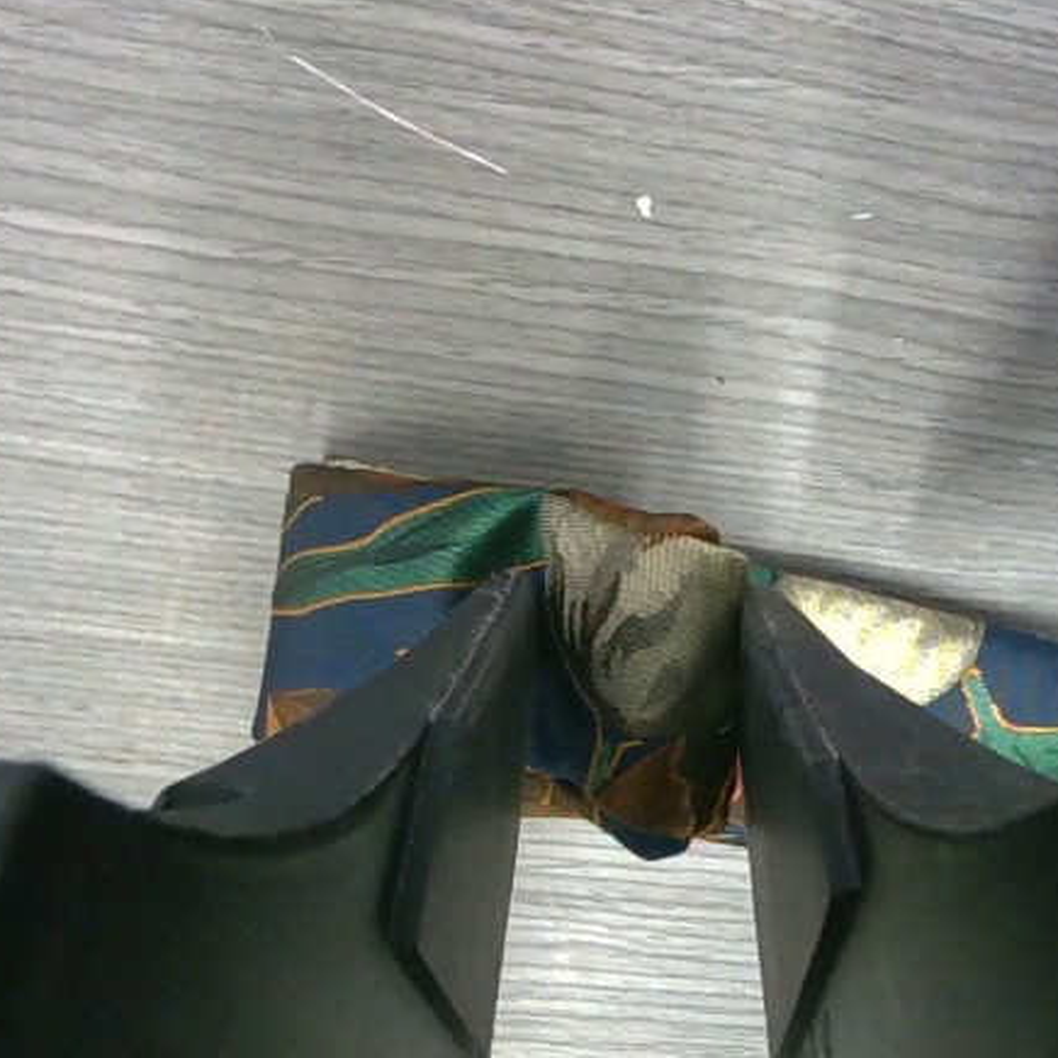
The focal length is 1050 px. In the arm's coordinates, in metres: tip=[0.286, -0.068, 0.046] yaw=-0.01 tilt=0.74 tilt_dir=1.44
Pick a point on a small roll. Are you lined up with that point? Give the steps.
Small roll: pixel (648, 621)
Spot straight below the gripper: (629, 606)
Gap right in the image ~ 0.001 m
Gap up in the image ~ 0.002 m
Image right, in the arm's axes = (cos(yaw), sin(yaw)) = (cos(-0.01), sin(-0.01)) = (1.000, -0.010)
Image up, in the arm's axes = (-sin(yaw), cos(yaw)) = (0.010, 1.000)
Move = gap right * image right + gap up * image up = 0.001 * (1.000, -0.010) + 0.002 * (0.010, 1.000) = (0.001, 0.002) m
New position = tip + move = (0.286, -0.068) + (0.001, 0.002) = (0.287, -0.066) m
Distance to move = sqrt(0.001**2 + 0.002**2) = 0.002 m
Lined up (within 0.02 m)? 0.002 < 0.02, so yes
